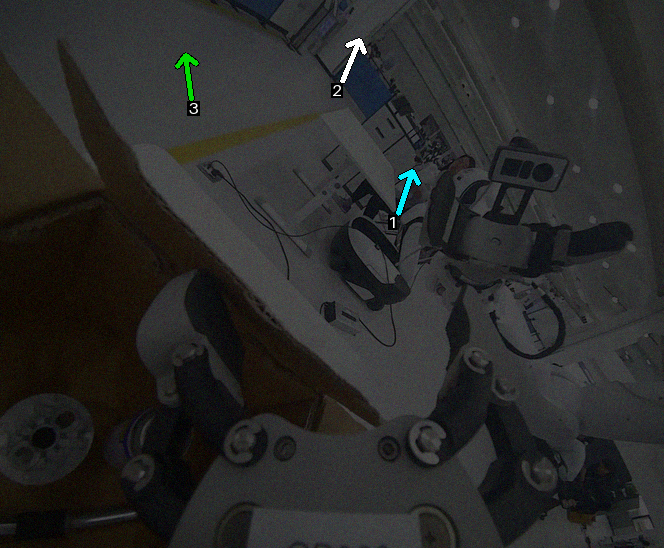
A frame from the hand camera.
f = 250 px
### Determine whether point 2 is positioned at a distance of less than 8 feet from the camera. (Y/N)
N

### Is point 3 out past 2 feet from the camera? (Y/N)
Y

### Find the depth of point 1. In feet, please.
5.4 feet

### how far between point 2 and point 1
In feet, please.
21.1 feet

